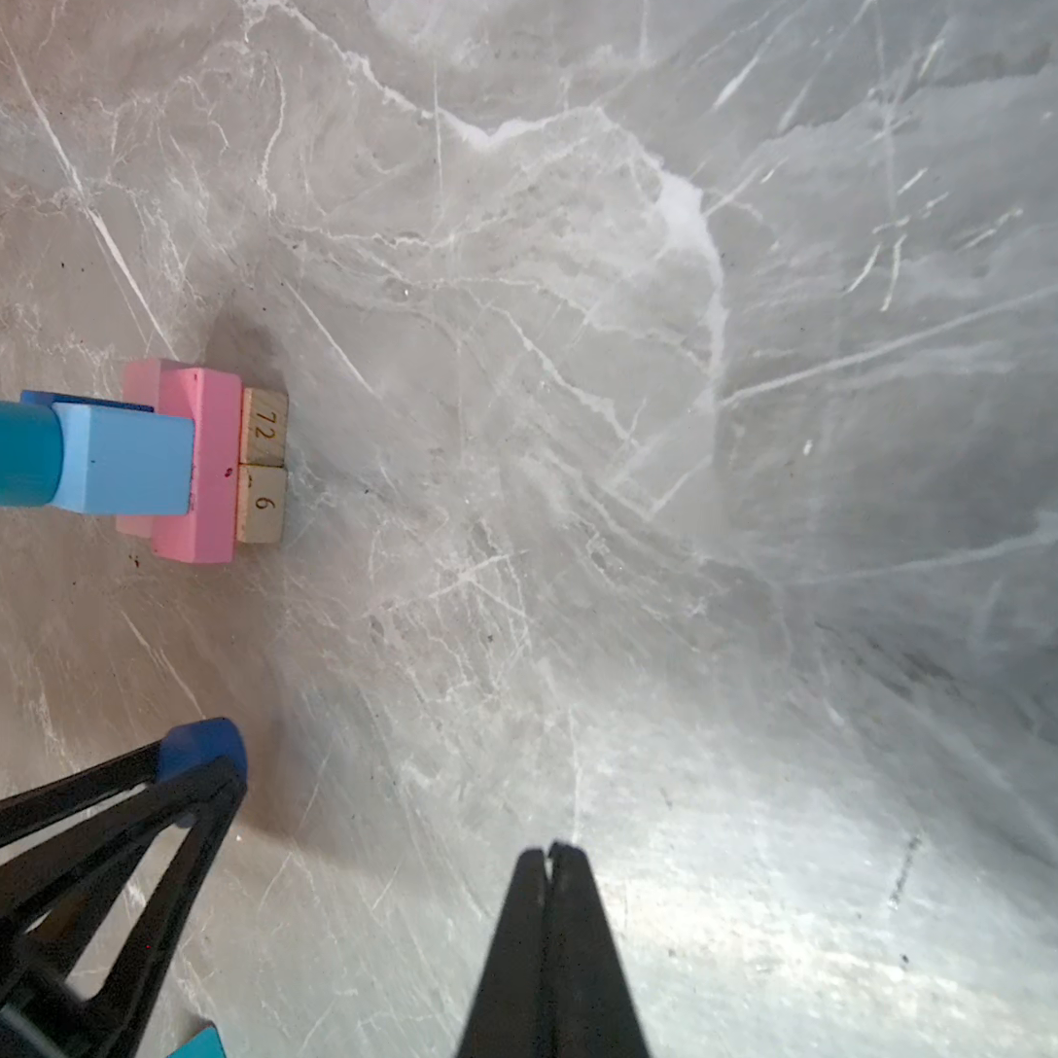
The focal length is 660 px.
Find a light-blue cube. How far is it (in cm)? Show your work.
Pixel: (122, 450)
Endpoints: (117, 513), (124, 409)
Size in pixels = sqrt((124 - 117)**2 + (513 - 409)**2) = 104 px
Real size ~ 3.0 cm
Distance from the camera = focal length * real size / size in pixels = 660 * 3.0 / 104 = 19.0 cm
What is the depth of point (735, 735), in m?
0.140
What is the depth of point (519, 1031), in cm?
6.3
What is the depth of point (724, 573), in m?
0.142
